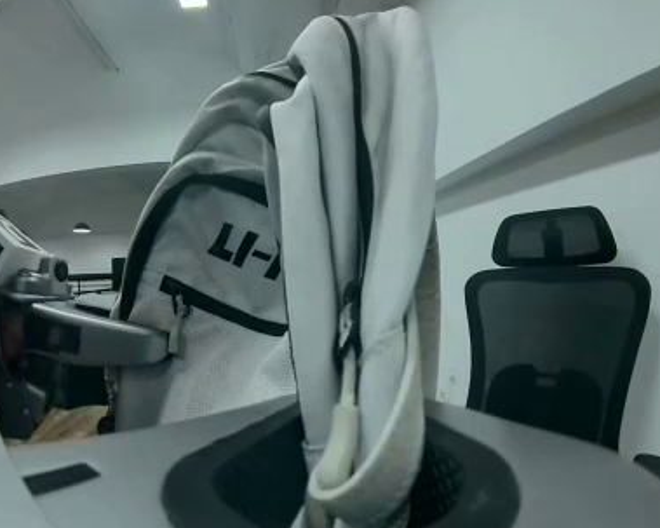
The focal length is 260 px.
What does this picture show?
A light grey backpack with black trim stands in the middle of the view, with a black office chair behind it on the right.

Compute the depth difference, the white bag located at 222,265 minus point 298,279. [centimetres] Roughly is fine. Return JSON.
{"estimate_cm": 12}

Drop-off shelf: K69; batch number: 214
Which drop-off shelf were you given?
Shelf K69

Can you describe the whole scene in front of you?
I see a pale backpack with black zips and dark lettering close up, with a pale, strap-like piece looping down in front of it. To the right is a black office chair with a headrest against a plain pale wall. Grey and dark mechanical-looking parts are at the left edge, and there are lights overhead in the background.

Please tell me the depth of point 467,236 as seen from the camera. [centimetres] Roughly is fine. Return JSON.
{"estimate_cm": 126}

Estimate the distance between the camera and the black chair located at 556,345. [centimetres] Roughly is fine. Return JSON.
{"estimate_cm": 56}

